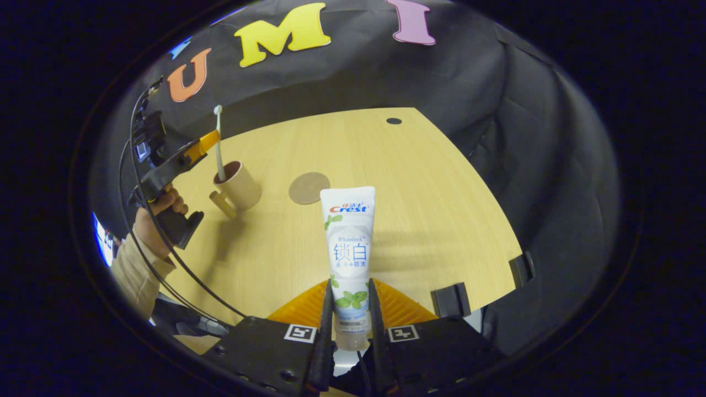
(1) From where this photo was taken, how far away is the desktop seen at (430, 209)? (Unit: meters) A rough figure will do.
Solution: It's about 0.32 m away.
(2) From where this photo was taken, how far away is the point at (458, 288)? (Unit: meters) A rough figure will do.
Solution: It's about 0.22 m away.
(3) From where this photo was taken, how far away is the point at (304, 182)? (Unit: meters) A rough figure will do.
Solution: It's about 0.40 m away.
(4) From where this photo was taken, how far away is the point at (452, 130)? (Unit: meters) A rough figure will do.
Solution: It's about 0.64 m away.
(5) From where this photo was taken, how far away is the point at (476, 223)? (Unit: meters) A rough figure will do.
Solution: It's about 0.29 m away.
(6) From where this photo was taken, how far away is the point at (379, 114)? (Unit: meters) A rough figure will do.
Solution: It's about 0.59 m away.
